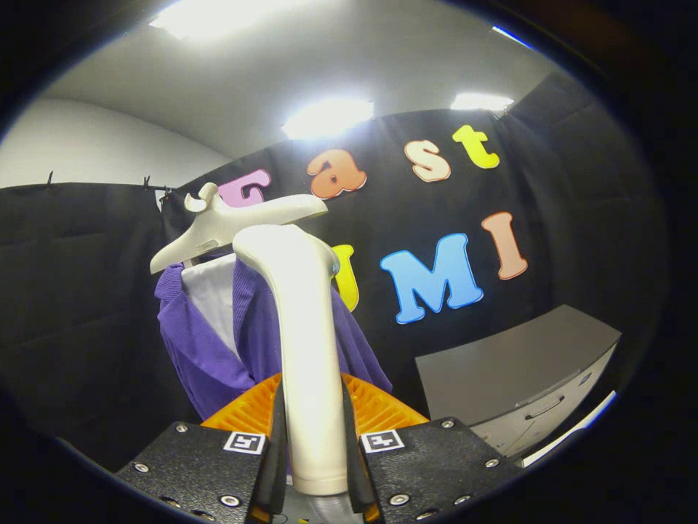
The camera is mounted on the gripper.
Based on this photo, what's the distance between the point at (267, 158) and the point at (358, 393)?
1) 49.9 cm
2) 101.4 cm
2
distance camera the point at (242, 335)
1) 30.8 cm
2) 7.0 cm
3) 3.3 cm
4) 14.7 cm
1
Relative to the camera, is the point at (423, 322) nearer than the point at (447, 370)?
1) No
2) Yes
1
